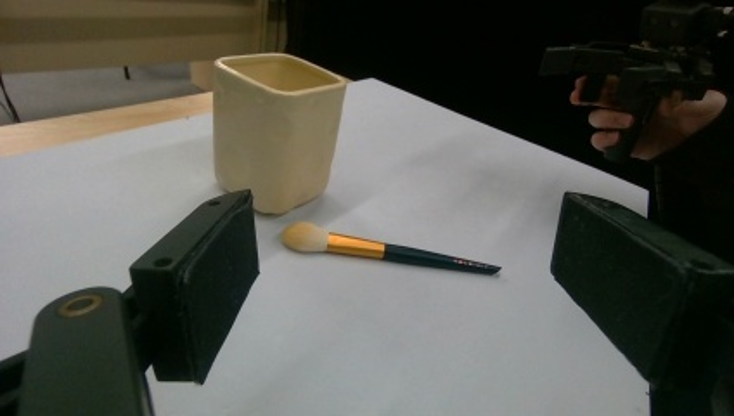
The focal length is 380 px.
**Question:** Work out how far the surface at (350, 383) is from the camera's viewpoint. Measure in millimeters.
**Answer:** 215 mm

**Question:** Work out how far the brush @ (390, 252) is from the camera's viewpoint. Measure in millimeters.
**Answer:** 304 mm

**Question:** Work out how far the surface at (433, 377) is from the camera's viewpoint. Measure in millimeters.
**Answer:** 230 mm

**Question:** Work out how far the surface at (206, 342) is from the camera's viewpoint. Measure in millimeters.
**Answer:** 65 mm

